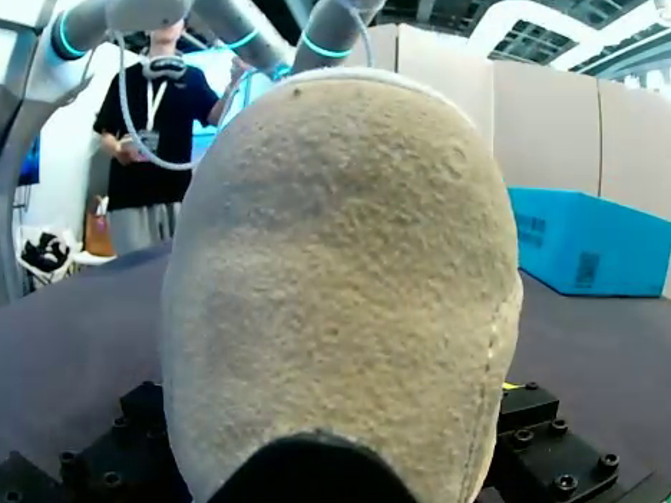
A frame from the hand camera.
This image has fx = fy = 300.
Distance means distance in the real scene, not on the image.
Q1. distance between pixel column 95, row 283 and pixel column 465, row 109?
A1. About 76.0 inches

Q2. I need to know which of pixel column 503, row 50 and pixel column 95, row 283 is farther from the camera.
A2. Pixel column 503, row 50

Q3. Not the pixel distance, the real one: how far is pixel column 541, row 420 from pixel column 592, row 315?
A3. About 12.1 inches

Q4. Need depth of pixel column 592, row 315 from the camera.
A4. About 9.9 inches

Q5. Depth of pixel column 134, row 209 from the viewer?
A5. About 34.9 inches

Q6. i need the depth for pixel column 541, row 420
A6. About 2.4 inches

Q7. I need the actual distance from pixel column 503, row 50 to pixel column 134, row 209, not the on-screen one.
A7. About 230.1 inches

